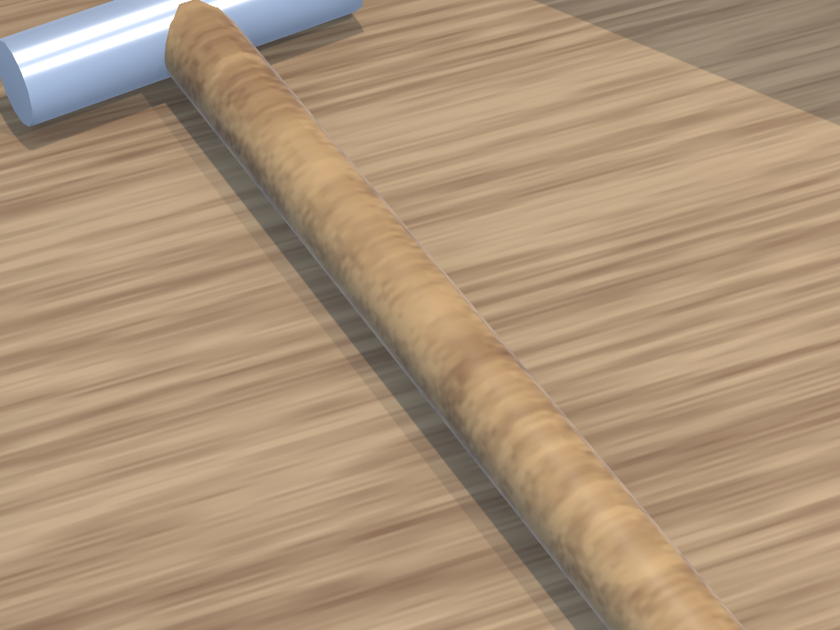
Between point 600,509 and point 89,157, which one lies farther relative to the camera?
point 89,157

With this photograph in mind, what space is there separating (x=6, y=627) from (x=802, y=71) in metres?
0.302

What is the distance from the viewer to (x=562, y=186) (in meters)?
0.699

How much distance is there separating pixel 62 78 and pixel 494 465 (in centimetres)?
19.1

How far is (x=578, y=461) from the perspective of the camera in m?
0.590

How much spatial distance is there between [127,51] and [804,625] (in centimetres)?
26.6

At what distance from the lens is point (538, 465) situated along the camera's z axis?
59.1cm

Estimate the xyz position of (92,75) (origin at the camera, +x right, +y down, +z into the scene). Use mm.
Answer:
(-96, -70, 708)

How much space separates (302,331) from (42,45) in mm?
122

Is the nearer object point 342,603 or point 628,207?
point 342,603

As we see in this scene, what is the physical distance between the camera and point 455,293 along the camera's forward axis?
2.082 feet

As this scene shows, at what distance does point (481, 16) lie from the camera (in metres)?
0.755

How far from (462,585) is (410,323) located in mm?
73

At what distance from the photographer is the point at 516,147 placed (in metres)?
0.711

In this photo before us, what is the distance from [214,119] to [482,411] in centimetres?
14.3

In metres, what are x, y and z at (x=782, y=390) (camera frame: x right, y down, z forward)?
(0.096, 0.020, 0.642)

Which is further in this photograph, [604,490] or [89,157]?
[89,157]

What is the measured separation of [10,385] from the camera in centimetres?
64.4

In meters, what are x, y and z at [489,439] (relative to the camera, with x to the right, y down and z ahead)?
(0.017, 0.031, 0.602)

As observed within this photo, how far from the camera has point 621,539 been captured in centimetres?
57.3

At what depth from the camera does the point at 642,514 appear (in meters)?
0.581
